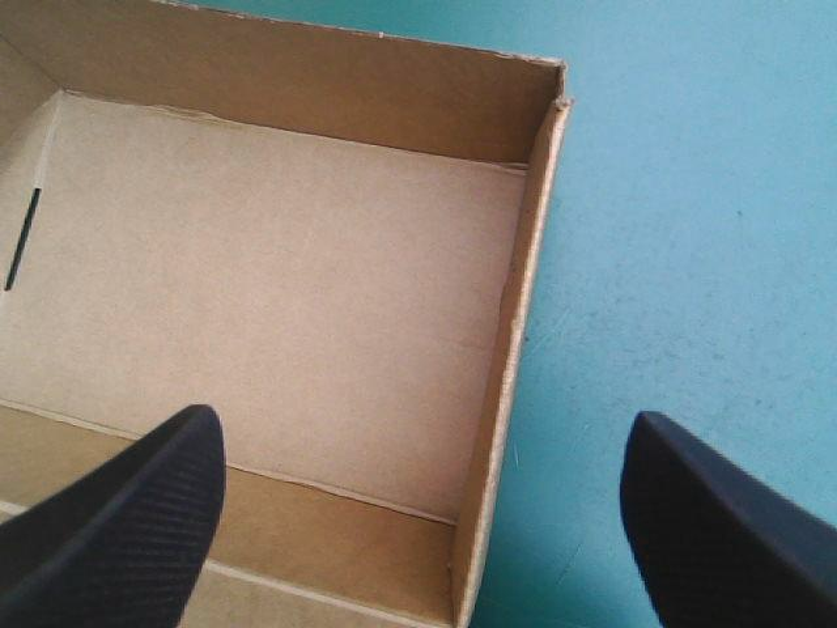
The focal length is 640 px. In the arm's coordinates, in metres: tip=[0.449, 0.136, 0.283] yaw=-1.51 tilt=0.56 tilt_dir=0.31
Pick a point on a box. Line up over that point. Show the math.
Box: pixel (271, 221)
Where the gripper would land: (477, 423)
Gap right in the image ~ -0.108 m
Gap up in the image ~ 0.101 m
Image right, in the arm's axes = (cos(yaw), sin(yaw)) = (cos(-1.51), sin(-1.51)) = (0.061, -0.998)
Image up, in the arm's axes = (-sin(yaw), cos(yaw)) = (0.998, 0.061)
Move = gap right * image right + gap up * image up = -0.108 * (0.061, -0.998) + 0.101 * (0.998, 0.061) = (0.094, 0.114) m
Target = tip + move = (0.449, 0.136) + (0.094, 0.114) = (0.543, 0.250) m
Length of the move = sqrt(0.094**2 + 0.114**2) = 0.148 m
Lined up already (within 0.02 m)? 0.148 >= 0.02, so no
